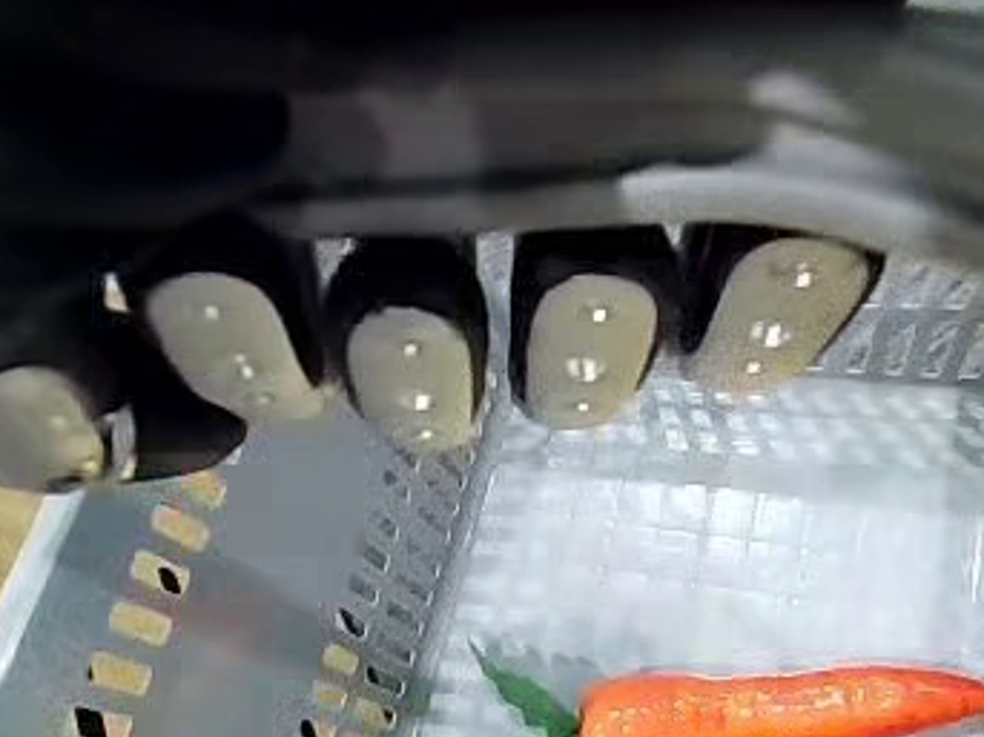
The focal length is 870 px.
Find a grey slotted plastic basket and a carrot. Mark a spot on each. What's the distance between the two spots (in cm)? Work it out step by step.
Grey slotted plastic basket: pixel (242, 724), depth ≈ 26.3 cm
Carrot: pixel (658, 729), depth ≈ 30.6 cm
Gap across the image ≈ 13.8 cm
Depth gap = 30.6 - 26.3 = 4.3 cm
Straight-line distance = √(gap across the image² + depth gap²) = √(13.8² + 4.3²) = 14.5 cm
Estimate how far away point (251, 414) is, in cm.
9.2
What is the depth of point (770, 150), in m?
0.063
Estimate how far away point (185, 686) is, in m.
0.236
